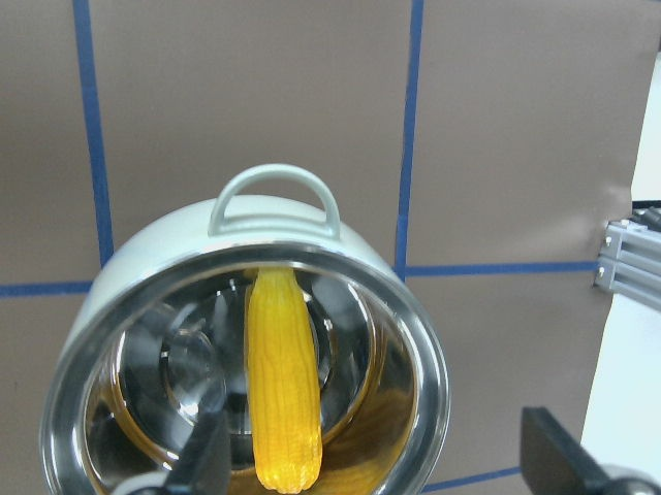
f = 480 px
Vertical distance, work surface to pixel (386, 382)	80 mm
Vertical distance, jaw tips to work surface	235 mm
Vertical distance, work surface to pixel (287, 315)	88 mm
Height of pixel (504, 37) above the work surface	0 mm
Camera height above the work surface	365 mm
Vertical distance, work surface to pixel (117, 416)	72 mm
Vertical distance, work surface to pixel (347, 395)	53 mm
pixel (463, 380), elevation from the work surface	0 mm
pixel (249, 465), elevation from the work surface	69 mm
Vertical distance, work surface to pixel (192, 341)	38 mm
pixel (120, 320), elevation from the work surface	139 mm
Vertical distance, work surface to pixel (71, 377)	134 mm
